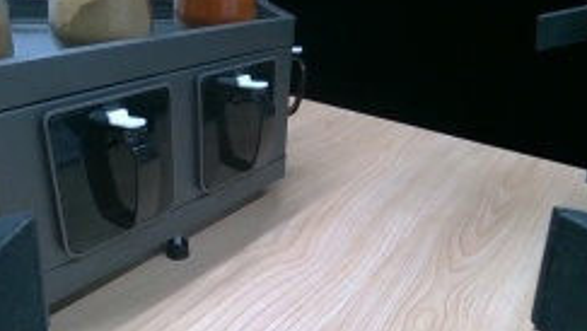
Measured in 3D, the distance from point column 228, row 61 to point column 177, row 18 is 8.4cm.
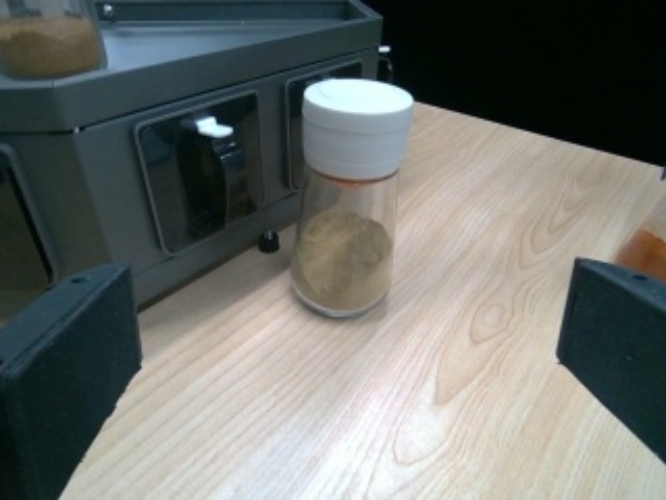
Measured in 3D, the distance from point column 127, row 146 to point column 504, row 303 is 26.3cm.
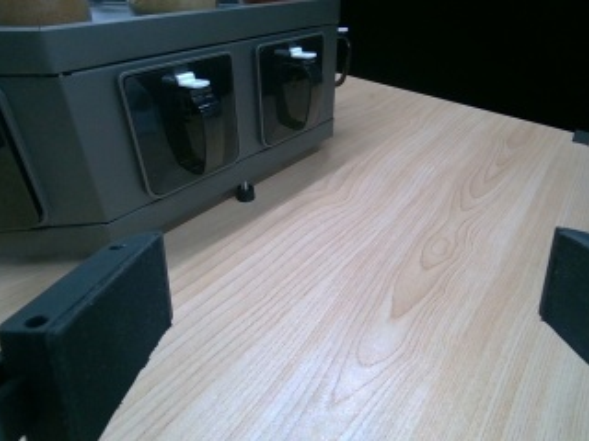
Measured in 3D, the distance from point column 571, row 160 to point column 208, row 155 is 43.0cm.
